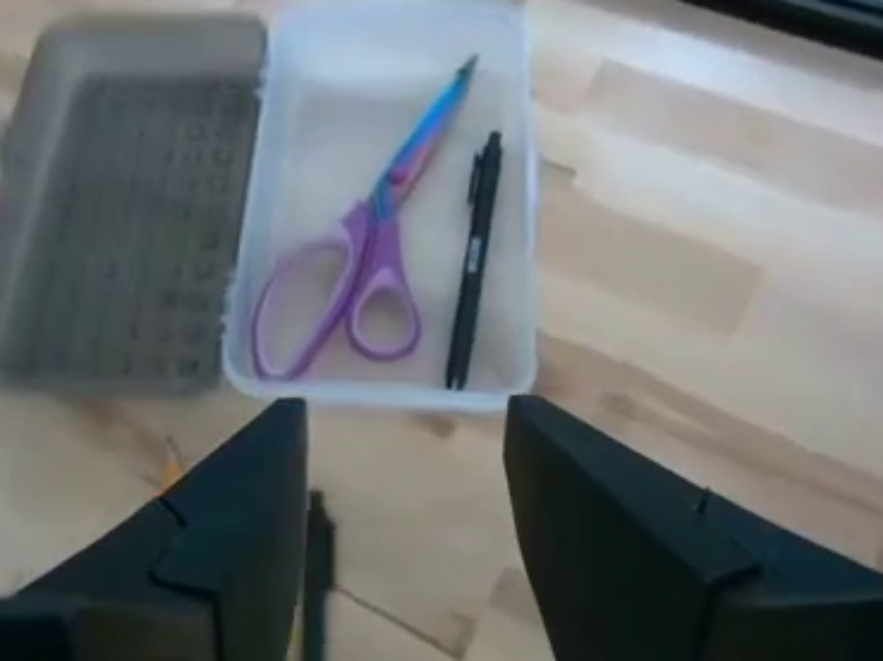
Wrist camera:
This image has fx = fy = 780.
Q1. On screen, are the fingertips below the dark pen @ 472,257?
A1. Yes.

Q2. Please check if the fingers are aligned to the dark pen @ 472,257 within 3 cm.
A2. No.

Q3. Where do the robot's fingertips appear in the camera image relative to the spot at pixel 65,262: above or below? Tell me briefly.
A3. In the camera image, the robot's fingertips are below the spot at pixel 65,262.

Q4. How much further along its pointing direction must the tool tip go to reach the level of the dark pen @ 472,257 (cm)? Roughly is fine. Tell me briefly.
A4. About 26 cm, forward only.

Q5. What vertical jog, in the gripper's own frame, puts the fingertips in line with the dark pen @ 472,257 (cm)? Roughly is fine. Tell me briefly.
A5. It's 5 cm down in the gripper's frame.

